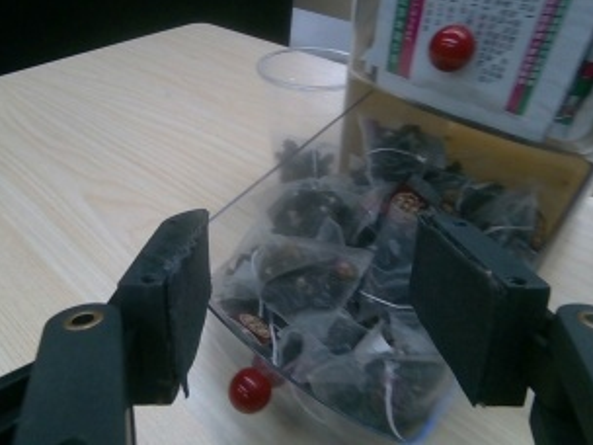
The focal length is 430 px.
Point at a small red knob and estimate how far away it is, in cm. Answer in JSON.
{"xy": [453, 45], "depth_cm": 16.3}
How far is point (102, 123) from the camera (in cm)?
40.2
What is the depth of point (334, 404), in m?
0.143
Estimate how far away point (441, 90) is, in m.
0.186
